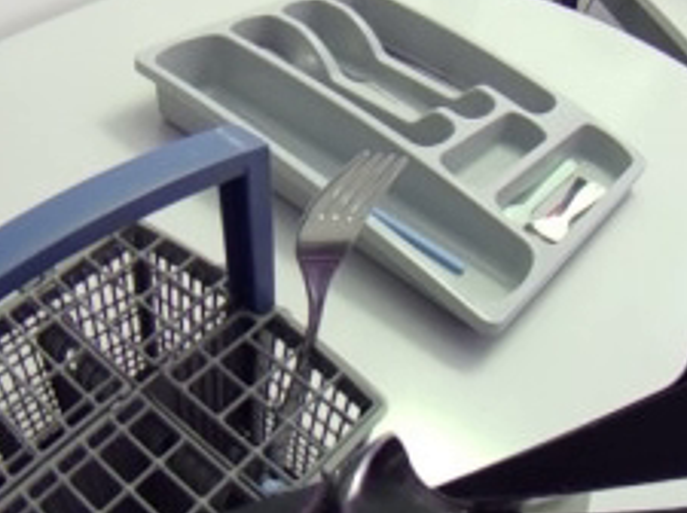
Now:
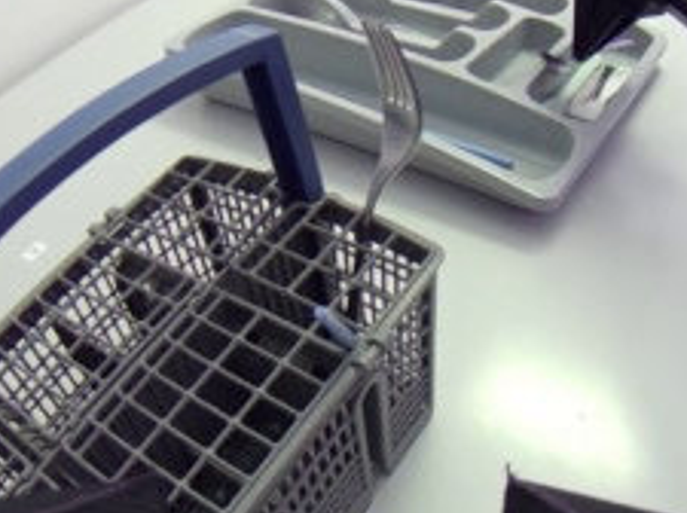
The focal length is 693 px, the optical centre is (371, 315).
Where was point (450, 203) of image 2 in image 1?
[393, 300]
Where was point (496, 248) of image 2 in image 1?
[430, 363]
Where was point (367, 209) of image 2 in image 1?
[311, 333]
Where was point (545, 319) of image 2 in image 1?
[466, 447]
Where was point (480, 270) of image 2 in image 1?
[410, 386]
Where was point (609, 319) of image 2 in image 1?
hidden
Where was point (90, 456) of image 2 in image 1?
out of view
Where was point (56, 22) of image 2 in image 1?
out of view
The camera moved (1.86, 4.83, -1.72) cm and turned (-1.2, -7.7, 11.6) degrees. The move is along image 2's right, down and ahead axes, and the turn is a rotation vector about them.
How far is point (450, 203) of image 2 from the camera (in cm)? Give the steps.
In image 1: (393, 300)
Lens distortion: small
Corrected for the turn = (393, 300) rotated by (1.2, 7.7, -11.6) degrees = (482, 272)
Disparity in y = 272 - 203 = 69 px
Pixels from centre = 272 - 315 = -43 px
Depth = (focal length * move down - pixels from centre * move ahead) / disparity = (693 * 4.83 - (-43) * (-1.72)) / 69 = (3347.19 - 73.96) / 69 = 3273.23 / 69 = 47.4 cm
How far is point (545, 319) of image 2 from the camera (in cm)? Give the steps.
In image 1: (466, 447)
Lens distortion: small
Corrected for the turn = (466, 447) rotated by (1.2, 7.7, -11.6) degrees = (586, 404)
Disparity in y = 404 - 319 = 85 px
Pixels from centre = 404 - 315 = 89 px
Depth = (focal length * move down - pixels from centre * move ahead) / disparity = (693 * 4.83 - 89 * (-1.72)) / 85 = (3347.19 - (-153.08)) / 85 = 3500.27 / 85 = 41.2 cm
